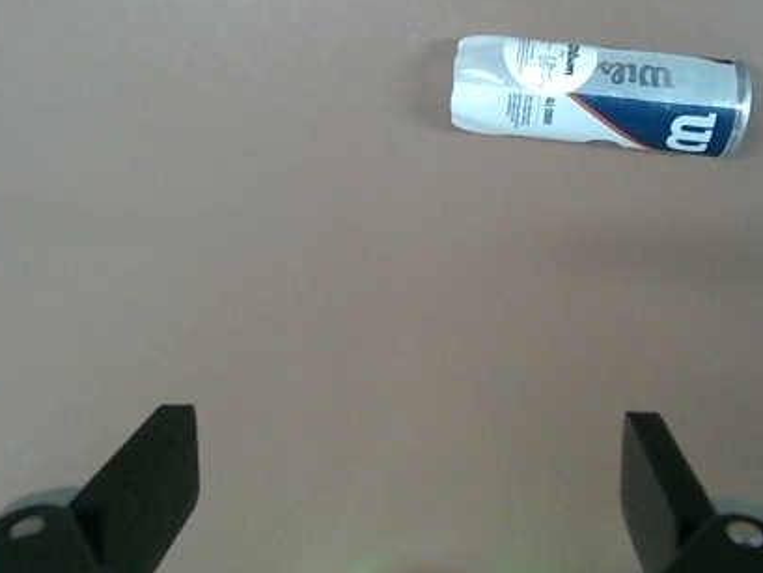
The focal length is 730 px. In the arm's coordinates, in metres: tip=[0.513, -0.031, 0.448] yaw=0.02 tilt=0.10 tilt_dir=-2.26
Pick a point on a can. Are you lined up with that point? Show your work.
Can: at (515, 86)
Spot straight below the gripper: (481, 163)
Error right in the image ≈ 0.029 m
Error up in the image ≈ 0.066 m
Image right, in the arm's axes = (cos(yaw), sin(yaw)) = (cos(0.02), sin(0.02)) = (1.000, 0.020)
Image up, in the arm's axes = (-sin(yaw), cos(yaw)) = (-0.020, 1.000)
Move = error right × image right + error up × image up = 0.029 × (1.000, 0.020) + 0.066 × (-0.020, 1.000) = (0.028, 0.067) m
New position = tip + move = (0.513, -0.031) + (0.028, 0.067) = (0.541, 0.036) m
Length of the move = √(0.028² + 0.067²) = 0.073 m
Lined up (within 0.02 m)? 0.073 ≥ 0.02, so no
